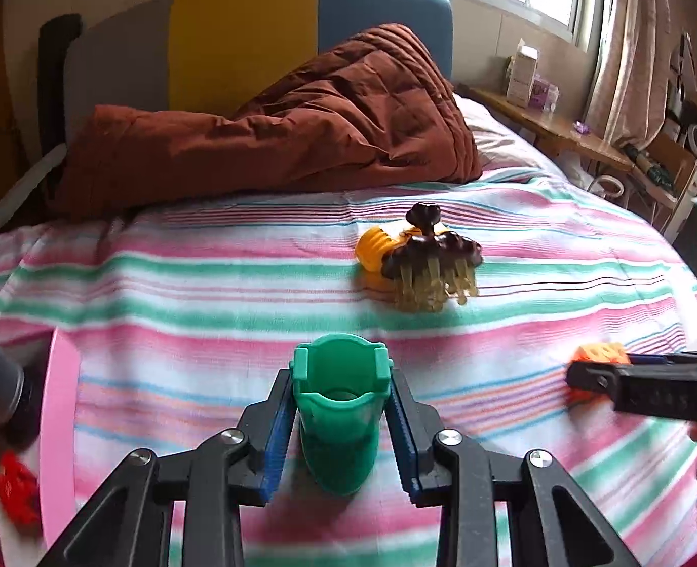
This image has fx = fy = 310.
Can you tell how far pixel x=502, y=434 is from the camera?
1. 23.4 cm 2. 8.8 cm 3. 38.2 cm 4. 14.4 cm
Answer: 4
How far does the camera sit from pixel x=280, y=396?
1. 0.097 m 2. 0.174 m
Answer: 1
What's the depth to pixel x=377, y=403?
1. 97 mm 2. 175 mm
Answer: 1
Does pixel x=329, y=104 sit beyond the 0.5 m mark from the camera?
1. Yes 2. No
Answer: 2
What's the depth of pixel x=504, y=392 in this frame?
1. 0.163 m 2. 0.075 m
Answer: 1
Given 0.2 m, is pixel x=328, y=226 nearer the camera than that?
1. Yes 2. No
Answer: 2
